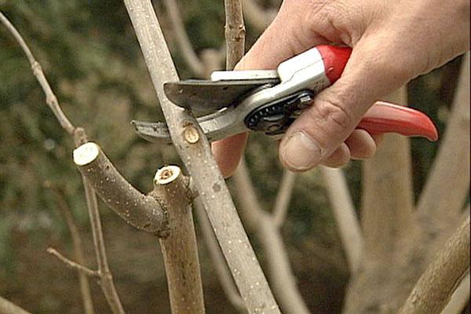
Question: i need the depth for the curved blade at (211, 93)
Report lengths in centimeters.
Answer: Close to 79.2 cm.

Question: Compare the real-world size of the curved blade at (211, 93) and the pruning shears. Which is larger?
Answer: The pruning shears comes out bigger.

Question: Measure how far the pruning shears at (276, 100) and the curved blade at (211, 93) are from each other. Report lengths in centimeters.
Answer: approx 4.3 cm

